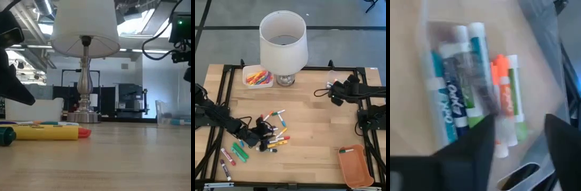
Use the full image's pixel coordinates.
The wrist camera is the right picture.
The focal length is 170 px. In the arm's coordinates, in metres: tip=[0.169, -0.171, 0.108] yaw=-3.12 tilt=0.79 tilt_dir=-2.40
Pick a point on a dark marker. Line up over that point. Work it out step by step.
Dark marker: pixel (474, 77)
Spot straight below the gripper: (465, 121)
Offset right in the image: about 0.004 m
Offset up in the image: about 0.045 m
Image right, in the arm's axes = (cos(yaw), sin(yaw)) = (cos(-3.12), sin(-3.12)) = (-1.000, -0.022)
Image up, in the arm's axes = (-sin(yaw), cos(yaw)) = (0.022, -1.000)
Move = offset right * image right + offset up * image up = 0.004 * (-1.000, -0.022) + 0.045 * (0.022, -1.000) = (-0.003, -0.045) m
Target = tip + move = (0.169, -0.171) + (-0.003, -0.045) = (0.166, -0.216) m
Distance to move = sqrt((-0.003)^2 + (-0.045)^2) = 0.045 m
Lined up already (within 0.02 m)? 0.045 >= 0.02, so no
